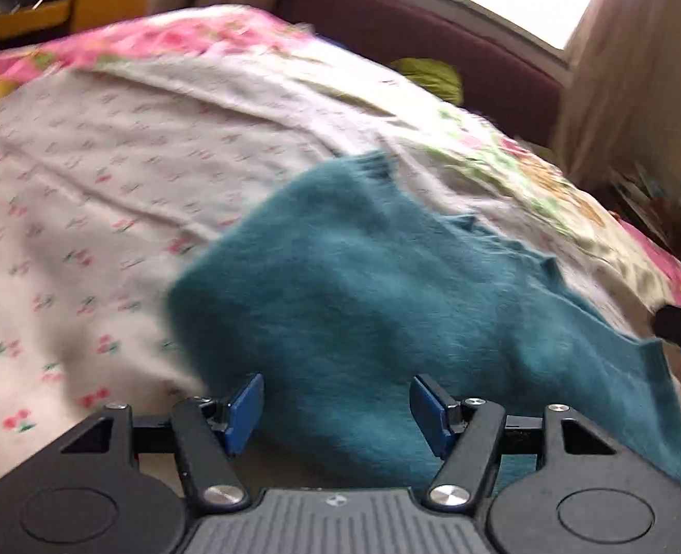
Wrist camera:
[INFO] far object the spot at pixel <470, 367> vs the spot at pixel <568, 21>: The spot at pixel <568, 21>
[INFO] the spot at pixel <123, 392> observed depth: 0.148 meters
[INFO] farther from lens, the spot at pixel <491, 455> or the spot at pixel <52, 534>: The spot at pixel <491, 455>
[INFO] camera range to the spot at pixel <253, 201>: 0.274 meters
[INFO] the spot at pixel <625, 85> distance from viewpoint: 1.328 meters
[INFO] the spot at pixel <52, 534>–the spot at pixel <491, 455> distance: 0.086 meters
